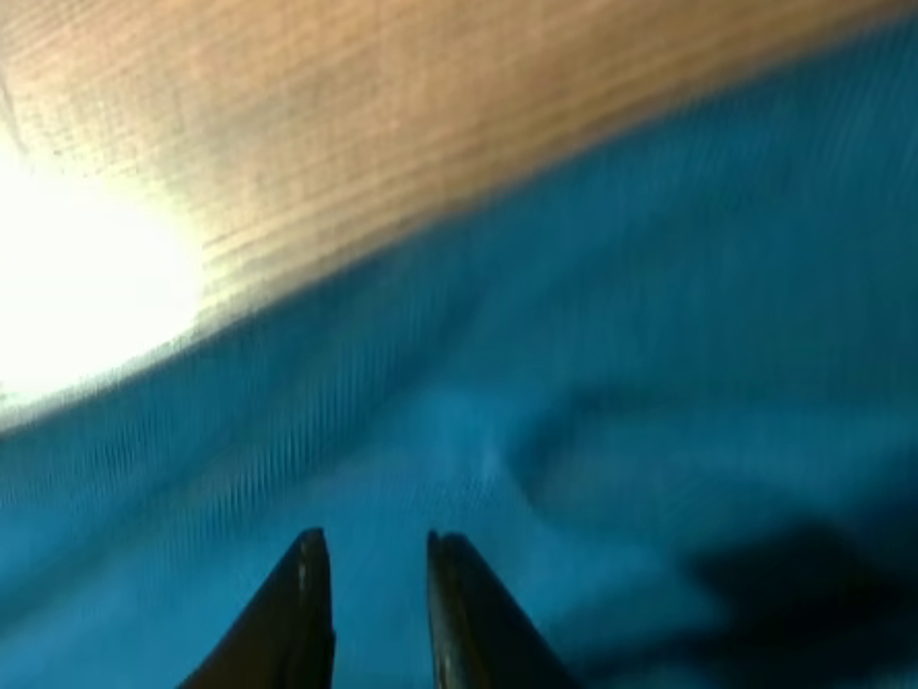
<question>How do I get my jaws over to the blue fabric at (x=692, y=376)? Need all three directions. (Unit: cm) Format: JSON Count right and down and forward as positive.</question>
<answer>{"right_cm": 5.4, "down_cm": -1.1, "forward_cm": 3.4}</answer>
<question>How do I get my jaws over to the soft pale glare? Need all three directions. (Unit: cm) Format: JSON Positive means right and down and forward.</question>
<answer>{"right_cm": -8.5, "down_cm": -1.7, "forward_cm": 6.7}</answer>
